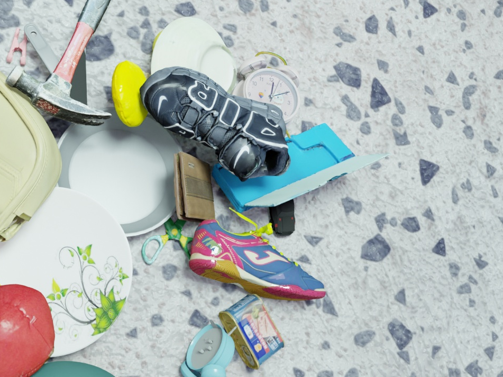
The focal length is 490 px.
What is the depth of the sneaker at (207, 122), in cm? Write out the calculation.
Edge pixels: (151, 74), (288, 167)
Real size parallel to the image plane: about 23.9 cm
Size in the image = sqrt((288 - 151)^2 + (167 - 74)^2) = 166 px
Depth = focal length * real size / size in the image = 490 * 23.9 / 166 = 70.5 cm
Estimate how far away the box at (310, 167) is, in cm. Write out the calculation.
Edge pixels: (237, 210), (384, 154)
Real size parallel to the image plane: about 25.9 cm
Size in the image = sqrt((384 - 237)^2 + (210 - 154)^2) = 157 px
Depth = focal length * real size / size in the image = 490 * 25.9 / 157 = 80.8 cm
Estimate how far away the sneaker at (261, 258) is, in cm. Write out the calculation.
Edge pixels: (189, 266), (323, 285)
Real size parallel to the image plane: about 21.1 cm
Size in the image = sqrt((323 - 189)^2 + (285 - 266)^2) = 135 px
Depth = focal length * real size / size in the image = 490 * 21.1 / 135 = 76.6 cm
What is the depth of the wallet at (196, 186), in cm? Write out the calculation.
Edge pixels: (190, 154), (195, 221)
Real size parallel to the image plane: about 10.3 cm
Size in the image = sqrt((195 - 190)^2 + (221 - 154)^2) = 67 px
Depth = focal length * real size / size in the image = 490 * 10.3 / 67 = 75.3 cm
